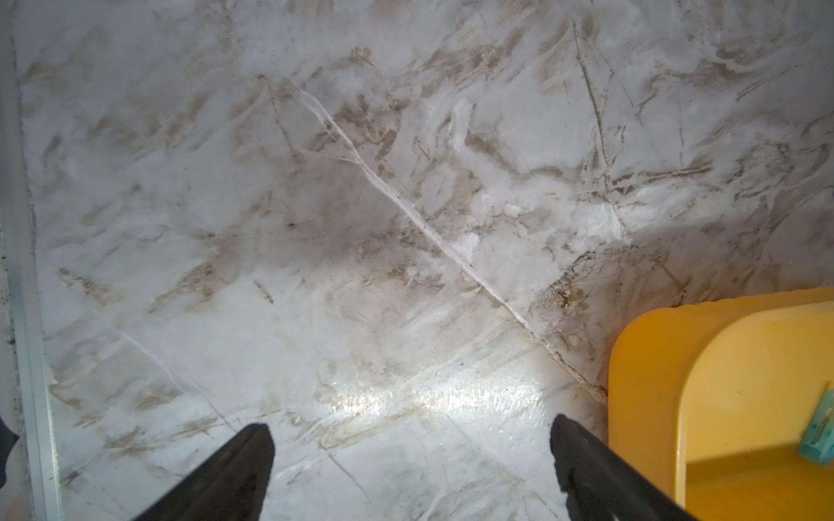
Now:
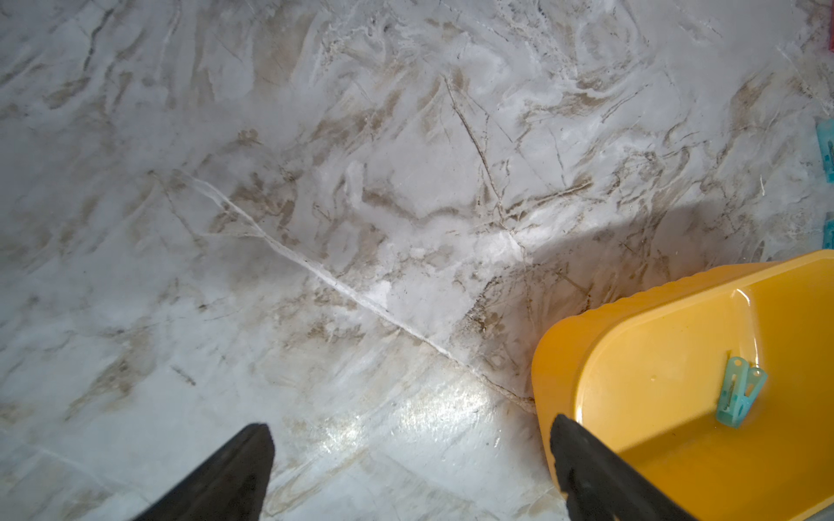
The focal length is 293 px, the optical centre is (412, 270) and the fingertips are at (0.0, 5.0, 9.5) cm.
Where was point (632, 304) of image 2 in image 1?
[741, 305]
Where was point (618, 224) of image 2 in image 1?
[731, 218]
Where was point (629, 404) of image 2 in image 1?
[706, 416]
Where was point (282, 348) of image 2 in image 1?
[361, 283]
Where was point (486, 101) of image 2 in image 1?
[613, 56]
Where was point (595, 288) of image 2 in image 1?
[692, 284]
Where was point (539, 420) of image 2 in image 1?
[608, 412]
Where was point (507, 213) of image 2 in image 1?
[613, 185]
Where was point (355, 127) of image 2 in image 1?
[470, 63]
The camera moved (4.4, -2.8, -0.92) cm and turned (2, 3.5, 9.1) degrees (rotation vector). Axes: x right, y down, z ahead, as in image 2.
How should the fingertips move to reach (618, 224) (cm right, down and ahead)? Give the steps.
In image 1: (731, 218)
Lens distortion: small
Without the rotation = (731, 218) rotated by (-2, -3.5, -9.1) degrees = (682, 186)
Parallax in x = 682 - 618 = 64 px
Pixels from centre = 682 - 412 = 270 px
Depth = (focal length × move right - pixels from centre × move ahead) / parallax = (293 × 4.4 - 270 × (-0.92)) / 64 = (1289.2 - (-248.4)) / 64 = 1537.6 / 64 = 24.0 cm
Right of the camera ≈ 16.9 cm
Down from the camera ≈ -3.6 cm
Offset = (right, down, depth) - fingertips = (16.9, -3.6, 24.0) - (0.0, 5.0, 9.5) = (16.9, -8.6, 14.5) cm
Between the fingers? no
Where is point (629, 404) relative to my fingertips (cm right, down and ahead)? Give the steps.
In image 1: (706, 416)
Lens distortion: small
Without the rotation = (706, 416) rotated by (-2, -3.5, -9.1) degrees = (695, 375)
Parallax in x = 695 - 629 = 66 px
Pixels from centre = 695 - 412 = 283 px
Depth = (focal length × move right - pixels from centre × move ahead) / parallax = (293 × 4.4 - 283 × (-0.92)) / 66 = (1289.2 - (-260.36)) / 66 = 1549.56 / 66 = 23.5 cm
Right of the camera ≈ 17.5 cm
Down from the camera ≈ 10.1 cm
Offset = (right, down, depth) - fingertips = (17.5, 10.1, 23.5) - (0.0, 5.0, 9.5) = (17.5, 5.1, 14.0) cm
Between the fingers? no
